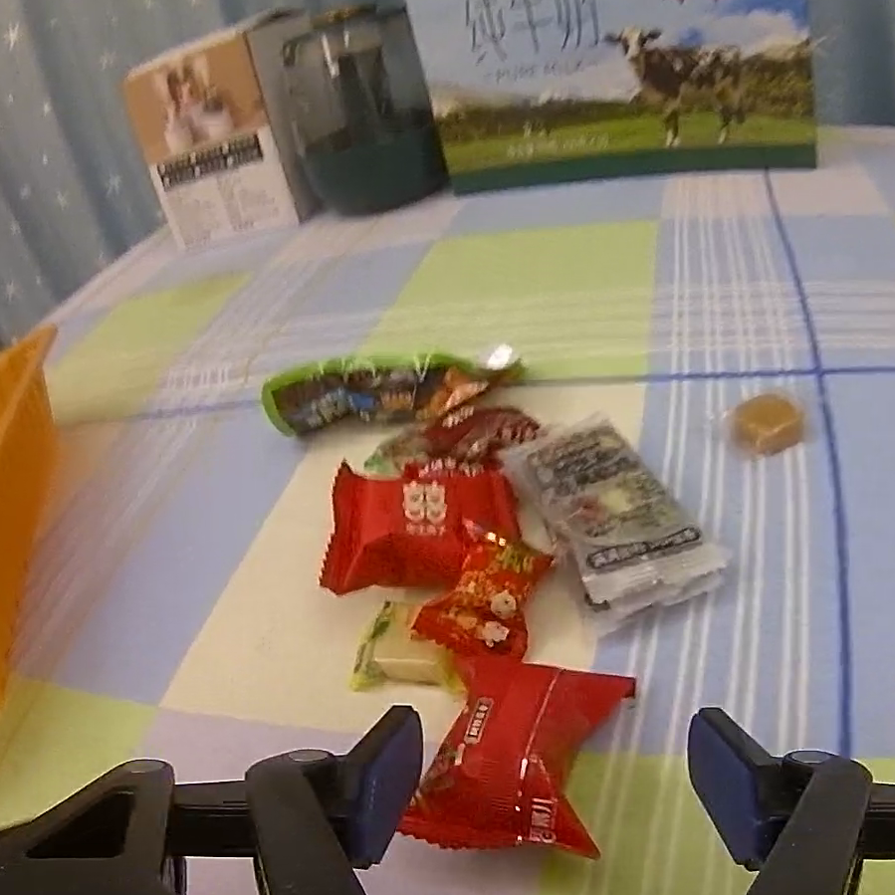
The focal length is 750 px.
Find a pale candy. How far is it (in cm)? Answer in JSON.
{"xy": [397, 658], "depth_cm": 21.8}
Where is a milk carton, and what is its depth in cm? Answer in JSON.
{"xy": [621, 36], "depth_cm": 42.0}
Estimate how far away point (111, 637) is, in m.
0.261
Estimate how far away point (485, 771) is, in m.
0.164
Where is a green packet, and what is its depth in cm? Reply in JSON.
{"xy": [357, 394], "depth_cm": 30.7}
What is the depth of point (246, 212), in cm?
55.7
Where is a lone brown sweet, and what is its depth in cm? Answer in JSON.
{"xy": [766, 424], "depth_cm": 26.3}
